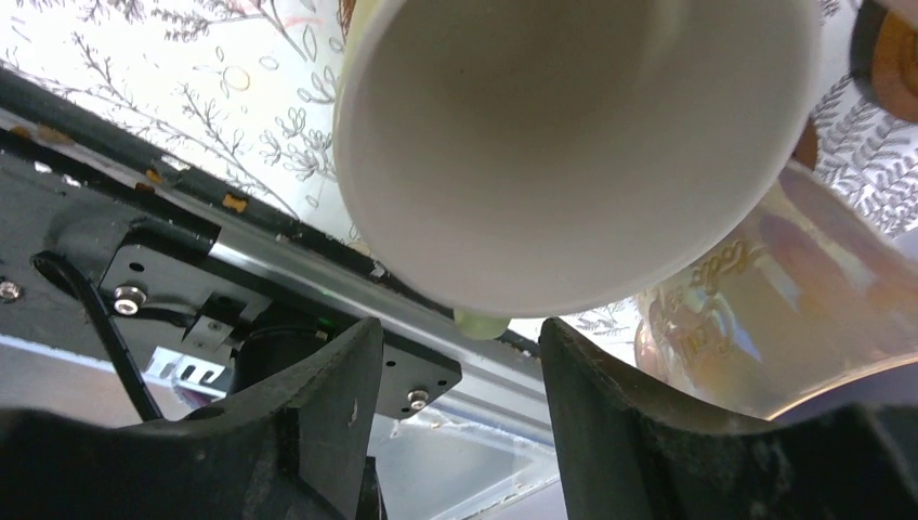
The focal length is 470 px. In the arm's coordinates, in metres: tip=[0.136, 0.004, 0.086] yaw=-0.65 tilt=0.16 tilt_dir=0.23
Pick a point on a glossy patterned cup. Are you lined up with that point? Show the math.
Glossy patterned cup: pixel (782, 319)
Spot straight below the gripper: (442, 179)
Error right in the image ~ 0.092 m
Error up in the image ~ 0.011 m, after correcting for the viewing angle (in raw pixels, the point is below the landing spot)
Image right, in the arm's axes = (cos(yaw), sin(yaw)) = (cos(-0.65), sin(-0.65)) = (0.796, -0.605)
Image up, in the arm's axes = (-sin(yaw), cos(yaw)) = (0.605, 0.796)
Move = error right * image right + error up * image up = 0.092 * (0.796, -0.605) + 0.011 * (0.605, 0.796) = (0.080, -0.047) m
New position = tip + move = (0.136, 0.004) + (0.080, -0.047) = (0.216, -0.043) m
Length of the move = sqrt(0.080**2 + (-0.047)**2) = 0.093 m
Lined up (within 0.02 m)? 0.093 >= 0.02, so no
